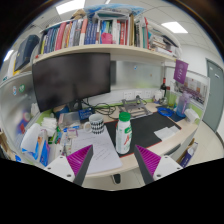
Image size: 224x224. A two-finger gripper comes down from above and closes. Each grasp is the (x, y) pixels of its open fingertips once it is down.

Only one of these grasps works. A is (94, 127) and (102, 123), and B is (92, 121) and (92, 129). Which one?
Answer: B

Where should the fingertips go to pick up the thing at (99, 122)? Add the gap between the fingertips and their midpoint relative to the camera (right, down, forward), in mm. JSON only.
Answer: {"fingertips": [[89, 126], [104, 121]], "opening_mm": 90, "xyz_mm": [-83, 68, 466]}

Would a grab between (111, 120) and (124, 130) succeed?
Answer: No

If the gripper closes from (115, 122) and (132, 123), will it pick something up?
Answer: Yes

